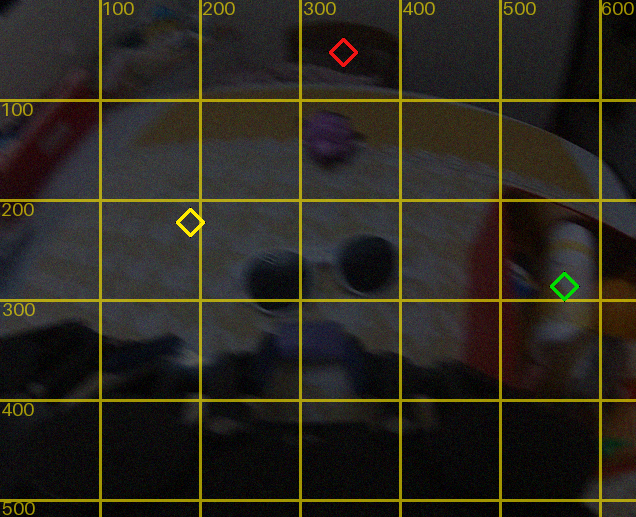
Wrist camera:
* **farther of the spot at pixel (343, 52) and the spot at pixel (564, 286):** the spot at pixel (343, 52)
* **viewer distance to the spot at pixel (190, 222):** 25.6 cm
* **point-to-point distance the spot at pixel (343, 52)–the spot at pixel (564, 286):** 103.5 cm
